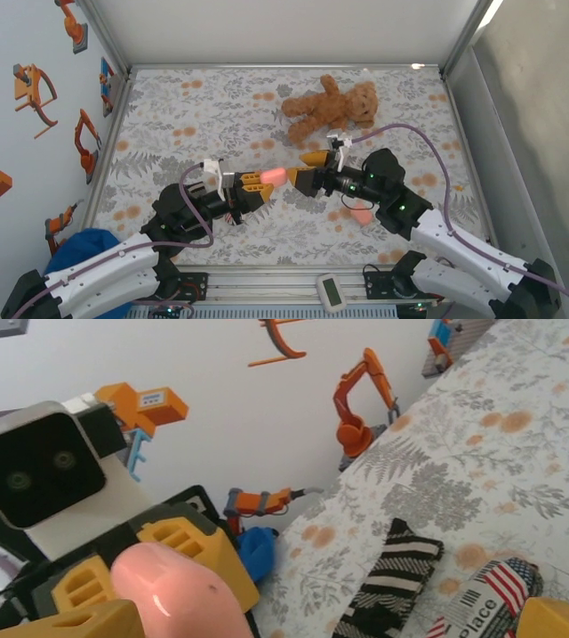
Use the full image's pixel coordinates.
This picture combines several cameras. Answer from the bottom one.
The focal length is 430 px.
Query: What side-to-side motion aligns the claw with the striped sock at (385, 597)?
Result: 6.1 cm right.
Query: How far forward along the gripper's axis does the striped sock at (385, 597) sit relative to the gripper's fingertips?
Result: Approx. 27.5 cm.
